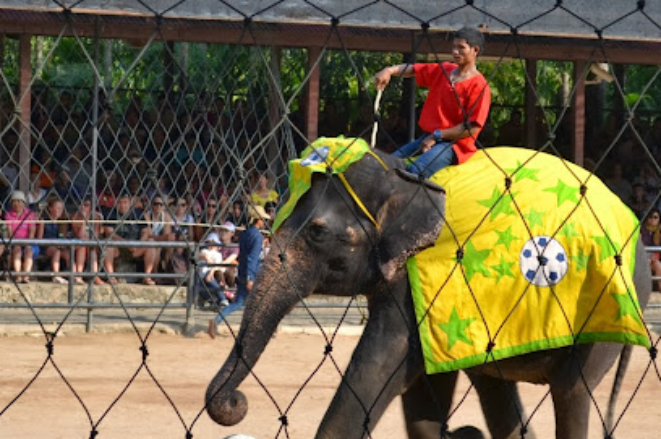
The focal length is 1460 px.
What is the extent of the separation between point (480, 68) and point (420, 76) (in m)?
11.7

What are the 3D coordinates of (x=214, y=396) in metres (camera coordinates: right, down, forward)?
(-0.42, 0.64, 5.29)

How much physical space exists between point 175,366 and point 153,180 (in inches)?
160

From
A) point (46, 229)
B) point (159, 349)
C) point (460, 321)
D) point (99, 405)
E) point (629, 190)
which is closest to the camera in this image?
point (460, 321)

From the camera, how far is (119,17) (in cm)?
1193

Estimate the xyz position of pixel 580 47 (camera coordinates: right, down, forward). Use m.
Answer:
(2.33, -1.60, 13.58)

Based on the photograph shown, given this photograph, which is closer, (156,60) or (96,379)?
(96,379)

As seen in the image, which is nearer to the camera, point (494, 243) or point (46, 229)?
point (494, 243)

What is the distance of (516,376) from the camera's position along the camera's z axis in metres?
5.87

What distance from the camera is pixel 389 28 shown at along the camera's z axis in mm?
12476

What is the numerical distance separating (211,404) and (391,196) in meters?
1.12

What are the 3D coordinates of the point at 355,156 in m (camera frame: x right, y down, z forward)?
(0.10, -0.25, 5.73)

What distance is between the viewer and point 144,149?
1347 cm

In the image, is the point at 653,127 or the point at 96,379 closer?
the point at 96,379

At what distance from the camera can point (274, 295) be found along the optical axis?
18.7ft

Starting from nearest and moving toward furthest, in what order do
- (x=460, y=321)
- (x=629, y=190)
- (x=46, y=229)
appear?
(x=460, y=321), (x=46, y=229), (x=629, y=190)

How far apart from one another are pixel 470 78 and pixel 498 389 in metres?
1.43

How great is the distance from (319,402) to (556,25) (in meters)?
5.21

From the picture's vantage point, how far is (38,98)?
14518mm

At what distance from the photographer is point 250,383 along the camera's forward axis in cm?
883

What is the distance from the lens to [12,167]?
43.6 feet

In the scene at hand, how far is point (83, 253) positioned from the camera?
11777 millimetres

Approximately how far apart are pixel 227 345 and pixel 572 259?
5404 millimetres
